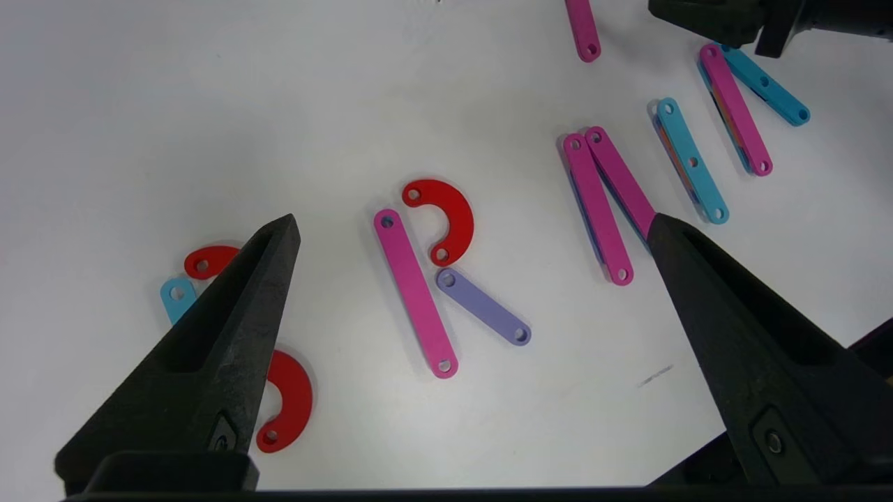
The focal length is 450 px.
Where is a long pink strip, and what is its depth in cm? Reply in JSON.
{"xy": [742, 126], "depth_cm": 39.9}
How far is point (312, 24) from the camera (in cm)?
34.4
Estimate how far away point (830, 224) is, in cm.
42.4
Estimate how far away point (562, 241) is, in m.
0.368
